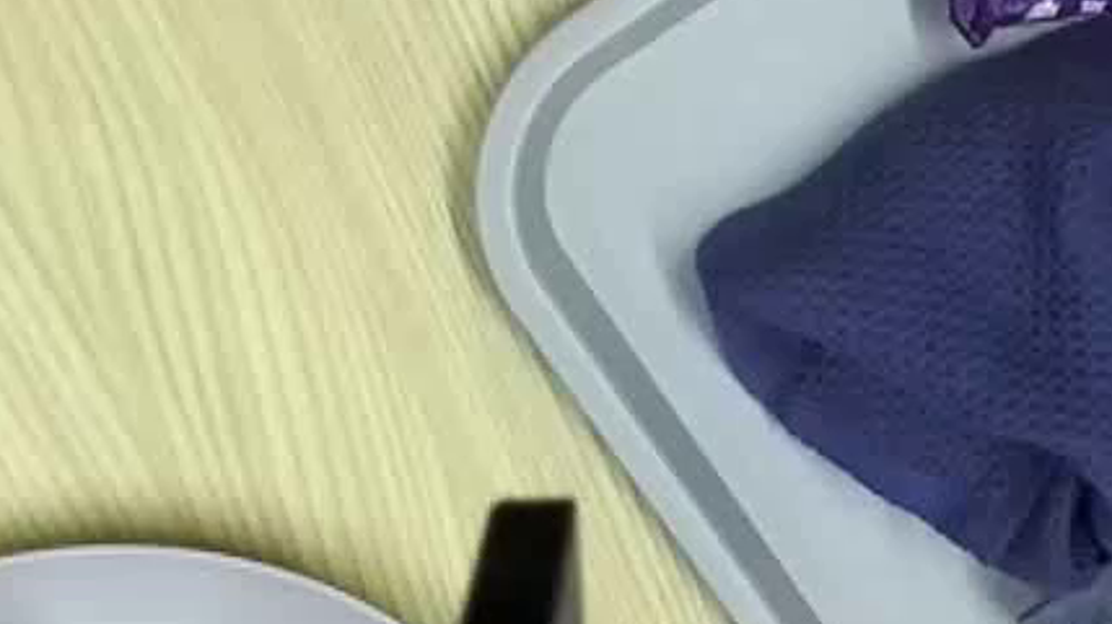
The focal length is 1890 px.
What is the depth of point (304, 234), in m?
0.512
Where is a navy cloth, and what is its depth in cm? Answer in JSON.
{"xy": [978, 299], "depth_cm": 49.6}
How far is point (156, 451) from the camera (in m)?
0.519
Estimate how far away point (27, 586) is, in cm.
51.3
